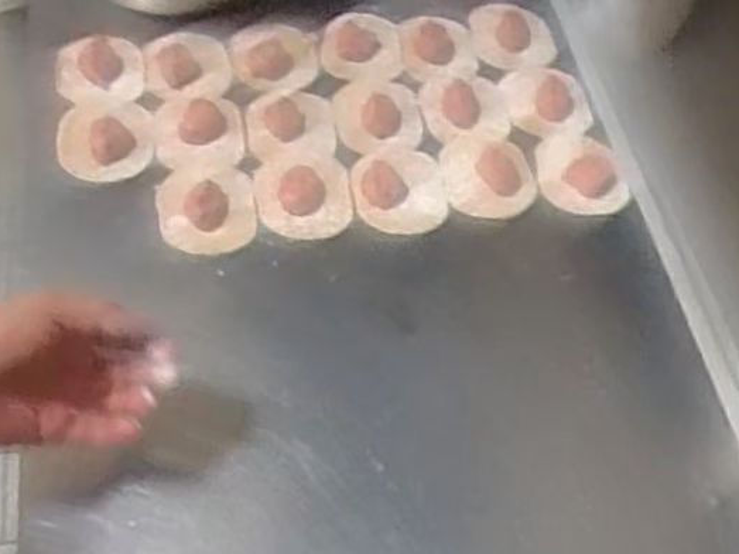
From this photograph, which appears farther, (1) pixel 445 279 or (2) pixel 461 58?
(2) pixel 461 58

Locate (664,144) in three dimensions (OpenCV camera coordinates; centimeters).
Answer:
(29.2, -13.1, 94.9)

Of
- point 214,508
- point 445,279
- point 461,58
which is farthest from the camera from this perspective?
point 461,58

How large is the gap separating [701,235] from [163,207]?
536mm

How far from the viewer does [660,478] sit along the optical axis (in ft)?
2.11

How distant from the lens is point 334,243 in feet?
2.39

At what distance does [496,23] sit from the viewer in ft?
2.93

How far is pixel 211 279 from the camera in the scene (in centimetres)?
70.3

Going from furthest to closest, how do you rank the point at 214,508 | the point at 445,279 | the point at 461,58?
the point at 461,58 > the point at 445,279 > the point at 214,508

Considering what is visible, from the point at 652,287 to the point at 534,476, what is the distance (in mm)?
179

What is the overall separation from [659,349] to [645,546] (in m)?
0.14

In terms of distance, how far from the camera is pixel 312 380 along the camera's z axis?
0.67 metres

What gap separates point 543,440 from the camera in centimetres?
65.8

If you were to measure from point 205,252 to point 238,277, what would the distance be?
0.04 meters

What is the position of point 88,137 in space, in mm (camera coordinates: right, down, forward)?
(-222, -110, 761)

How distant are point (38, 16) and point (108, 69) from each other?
0.58m

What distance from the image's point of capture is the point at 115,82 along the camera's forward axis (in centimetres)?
81.3

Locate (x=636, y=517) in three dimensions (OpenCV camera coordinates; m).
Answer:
(0.175, 0.158, 0.629)

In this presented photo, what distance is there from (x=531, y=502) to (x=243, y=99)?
0.41 metres

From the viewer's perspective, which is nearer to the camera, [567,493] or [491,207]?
[567,493]

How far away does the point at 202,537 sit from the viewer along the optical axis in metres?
0.60

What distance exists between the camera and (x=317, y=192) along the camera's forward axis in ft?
2.48

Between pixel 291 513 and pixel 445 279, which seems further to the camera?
pixel 445 279
